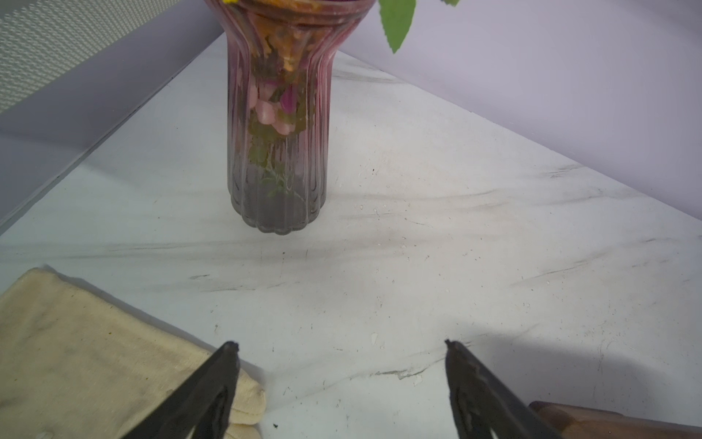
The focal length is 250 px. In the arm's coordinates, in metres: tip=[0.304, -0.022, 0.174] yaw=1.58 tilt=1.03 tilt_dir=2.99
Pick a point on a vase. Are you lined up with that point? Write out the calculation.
Vase: at (286, 37)
Spot straight below the gripper: (302, 367)
Error right in the picture ≈ -0.038 m
Error up in the picture ≈ 0.115 m
Picture right, in the arm's axes = (cos(yaw), sin(yaw)) = (cos(1.58), sin(1.58)) = (-0.009, 1.000)
Picture up, in the arm's axes = (-sin(yaw), cos(yaw)) = (-1.000, -0.009)
Move = error right · picture right + error up · picture up = -0.038 · (-0.009, 1.000) + 0.115 · (-1.000, -0.009) = (-0.115, -0.039) m
Goal = tip + move = (0.304, -0.022) + (-0.115, -0.039) = (0.189, -0.061) m
Length of the move = √((-0.115)² + (-0.039)²) = 0.121 m
Lined up (within 0.02 m)? 0.121 ≥ 0.02, so no
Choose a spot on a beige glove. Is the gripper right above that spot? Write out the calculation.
Beige glove: at (91, 368)
Spot straight below the gripper: (302, 367)
Error right in the picture ≈ -0.159 m
Error up in the picture ≈ -0.001 m
Picture right, in the arm's axes = (cos(yaw), sin(yaw)) = (cos(1.58), sin(1.58)) = (-0.009, 1.000)
Picture up, in the arm's axes = (-sin(yaw), cos(yaw)) = (-1.000, -0.009)
Move = error right · picture right + error up · picture up = -0.159 · (-0.009, 1.000) + (-0.001) · (-1.000, -0.009) = (0.002, -0.159) m
Goal = tip + move = (0.304, -0.022) + (0.002, -0.159) = (0.306, -0.181) m
Length of the move = √(0.002² + (-0.159)²) = 0.159 m
Lined up (within 0.02 m)? 0.159 ≥ 0.02, so no
